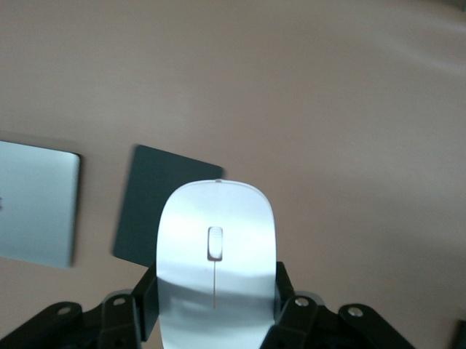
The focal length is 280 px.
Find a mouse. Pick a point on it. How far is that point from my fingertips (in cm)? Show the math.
Where the fingertips would meet: pixel (217, 284), depth: about 16.4 cm
Mouse: pixel (215, 254), depth: about 12.8 cm
Forward = object depth - fingertip depth = 12.8 - 16.4 = -3.6 cm
Right of the fingertips: about 0.2 cm
Down from the fingertips: about -2.8 cm
Total distance = sqrt(forward^2 + right^2 + down^2) = sqrt((-3.6)^2 + 0.2^2 + (-2.8)^2) = 4.6 cm
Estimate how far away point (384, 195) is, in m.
0.455
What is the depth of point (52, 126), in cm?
49.0
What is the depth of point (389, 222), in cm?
45.9
